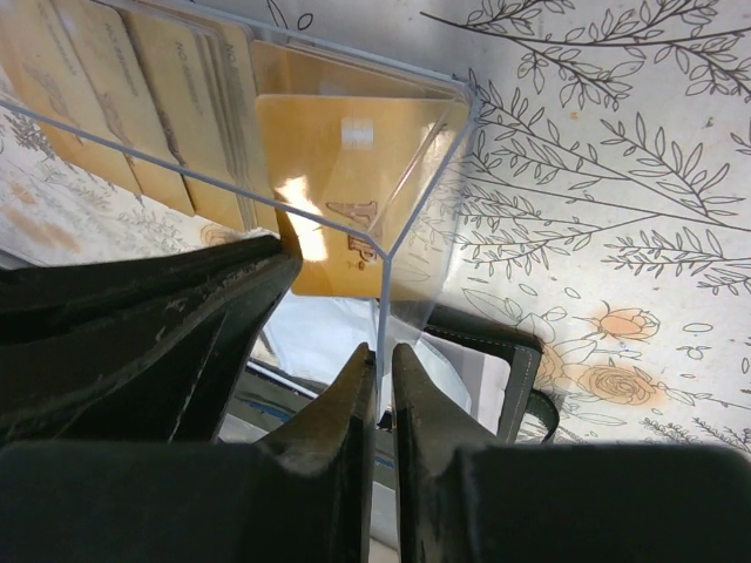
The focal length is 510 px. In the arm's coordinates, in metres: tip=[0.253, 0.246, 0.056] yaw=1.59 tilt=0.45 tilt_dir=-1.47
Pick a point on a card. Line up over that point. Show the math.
Card: pixel (87, 34)
Going straight down, the gripper lands at: (445, 240)
Offset right in the image ~ -0.127 m
Offset up in the image ~ 0.050 m
Image right, in the arm's axes = (cos(yaw), sin(yaw)) = (cos(1.59), sin(1.59)) = (-0.019, 1.000)
Image up, in the arm's axes = (-sin(yaw), cos(yaw)) = (-1.000, -0.019)
Move = offset right * image right + offset up * image up = -0.127 * (-0.019, 1.000) + 0.050 * (-1.000, -0.019) = (-0.048, -0.128) m
Target = tip + move = (0.253, 0.246) + (-0.048, -0.128) = (0.205, 0.118) m
Length of the move = sqrt((-0.048)**2 + (-0.128)**2) = 0.137 m
Lined up to begin with (within 0.02 m)? 0.137 >= 0.02, so no
